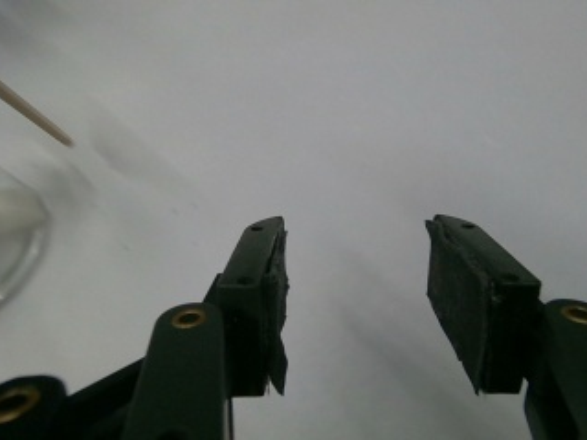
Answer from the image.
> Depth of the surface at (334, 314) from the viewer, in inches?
5.9 in.
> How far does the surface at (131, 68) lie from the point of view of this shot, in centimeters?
24.9 cm.
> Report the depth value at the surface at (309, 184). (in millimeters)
181 mm.
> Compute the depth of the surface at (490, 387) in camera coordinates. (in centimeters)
7.2 cm.
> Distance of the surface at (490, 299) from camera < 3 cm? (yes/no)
No.
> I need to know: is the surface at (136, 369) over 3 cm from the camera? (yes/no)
Yes.
